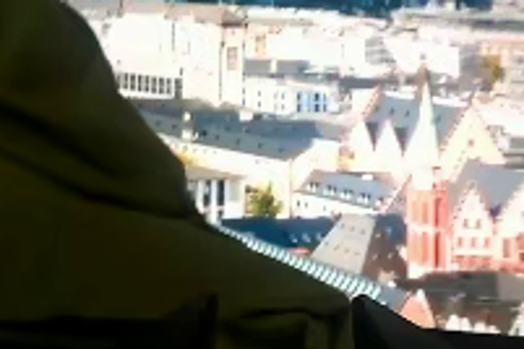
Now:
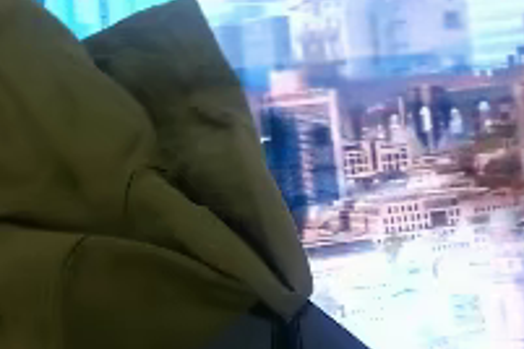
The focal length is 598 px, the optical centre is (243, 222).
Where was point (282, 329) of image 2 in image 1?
on the gripper
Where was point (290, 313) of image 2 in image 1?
on the gripper
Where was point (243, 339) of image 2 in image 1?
on the gripper
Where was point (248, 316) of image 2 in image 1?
on the gripper
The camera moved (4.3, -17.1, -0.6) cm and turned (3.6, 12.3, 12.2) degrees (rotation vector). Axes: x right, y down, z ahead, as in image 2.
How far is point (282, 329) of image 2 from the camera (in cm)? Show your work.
Match in image 1: it moves with the camera, so can't triangulate
Estimated depth ≈ 14.6 cm
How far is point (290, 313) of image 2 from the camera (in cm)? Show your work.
Match in image 1: it moves with the camera, so can't triangulate
Estimated depth ≈ 15.1 cm
